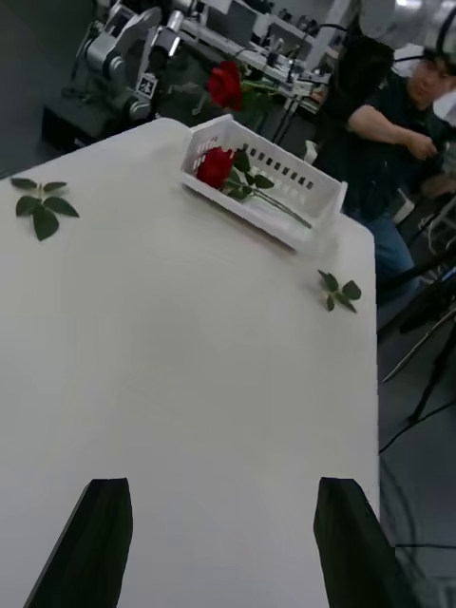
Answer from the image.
the red flower width:
6.2 centimeters
the red flower distance from lens:
81.6 centimeters
